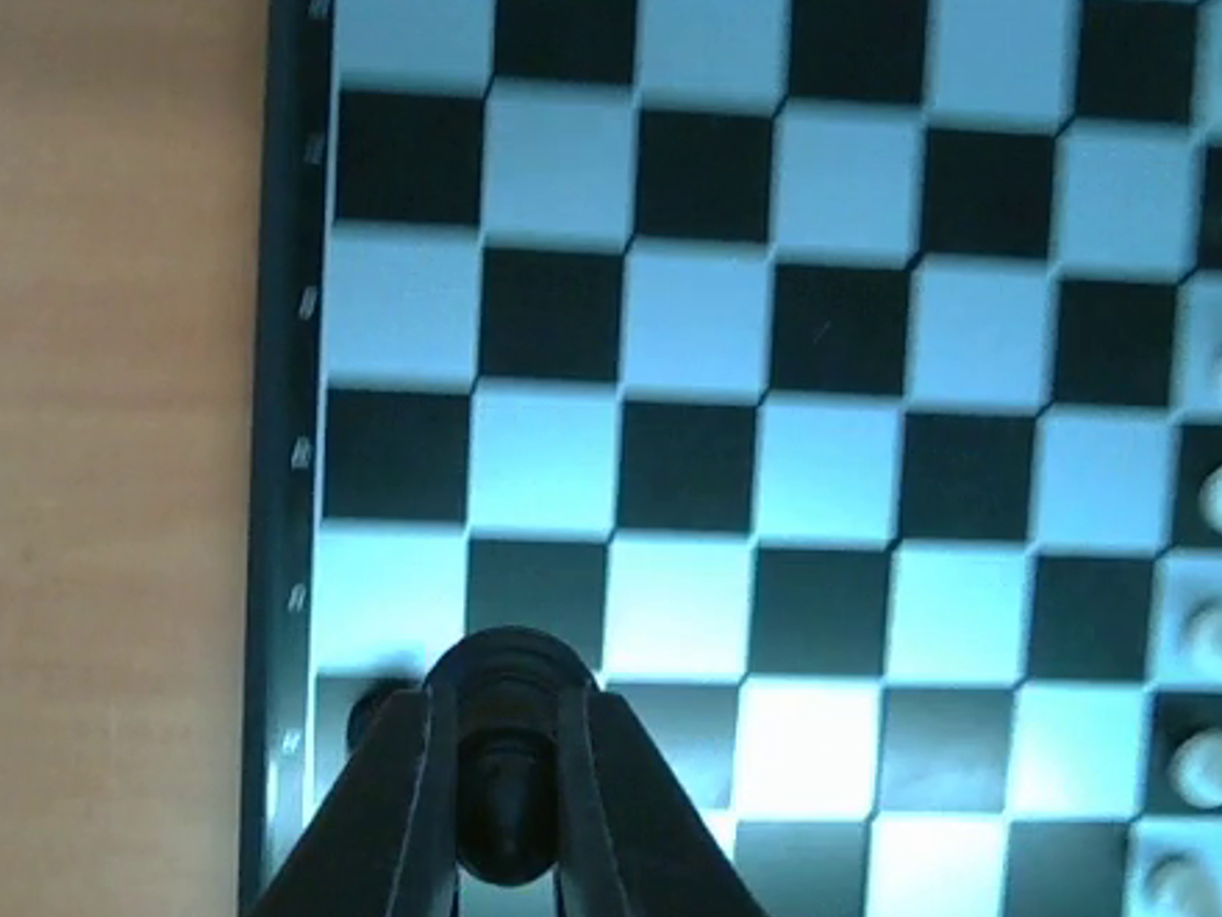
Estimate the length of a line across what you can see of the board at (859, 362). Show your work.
Real size: about 21.2 cm
Endpoints: (258, 342), (1210, 375)
Size in the image = sqrt((1210 - 258)^2 + (375 - 342)^2) = 953 px
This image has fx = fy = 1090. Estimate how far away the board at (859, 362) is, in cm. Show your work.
Distance from the camera = focal length * real size / size in the image = 1090 * 21.2 / 953 = 24.2 cm
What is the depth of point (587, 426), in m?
0.235
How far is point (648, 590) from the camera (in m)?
0.238
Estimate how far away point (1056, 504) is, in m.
0.243
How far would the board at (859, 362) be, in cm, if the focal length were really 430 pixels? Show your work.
Distance from the camera = focal length * real size / size in the image = 430 * 21.2 / 953 = 9.6 cm
